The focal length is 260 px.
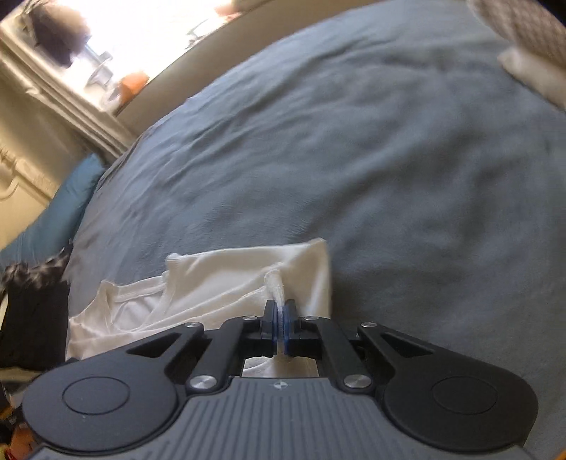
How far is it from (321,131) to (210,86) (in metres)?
0.61

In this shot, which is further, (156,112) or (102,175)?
(156,112)

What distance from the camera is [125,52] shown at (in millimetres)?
1521

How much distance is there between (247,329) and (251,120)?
36.3 cm

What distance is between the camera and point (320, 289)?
156 millimetres

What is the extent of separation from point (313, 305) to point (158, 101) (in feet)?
5.67

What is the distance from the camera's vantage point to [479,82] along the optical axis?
0.610 ft

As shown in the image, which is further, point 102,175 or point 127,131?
point 127,131

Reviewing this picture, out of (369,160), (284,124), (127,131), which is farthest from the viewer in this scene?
(127,131)

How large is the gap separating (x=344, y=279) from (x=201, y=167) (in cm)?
30.3

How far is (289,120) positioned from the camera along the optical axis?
32.2 centimetres

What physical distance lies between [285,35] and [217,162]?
124.7 cm

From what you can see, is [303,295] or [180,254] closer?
[303,295]

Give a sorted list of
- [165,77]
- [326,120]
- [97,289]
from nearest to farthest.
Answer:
[326,120] → [97,289] → [165,77]

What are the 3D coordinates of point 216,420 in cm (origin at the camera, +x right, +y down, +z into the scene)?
(-1.3, 3.5, 4.3)

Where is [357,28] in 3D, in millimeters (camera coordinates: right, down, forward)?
(163, -454, 409)

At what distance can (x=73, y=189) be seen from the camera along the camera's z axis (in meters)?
0.85

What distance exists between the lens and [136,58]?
153.1cm

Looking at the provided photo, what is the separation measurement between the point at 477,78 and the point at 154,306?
1.483 ft

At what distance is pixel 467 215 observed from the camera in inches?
5.70

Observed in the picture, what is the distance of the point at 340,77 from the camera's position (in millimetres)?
319

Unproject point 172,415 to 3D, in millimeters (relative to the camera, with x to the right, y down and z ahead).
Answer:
(-22, 35, 42)

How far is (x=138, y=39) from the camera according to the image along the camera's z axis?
4.768 ft
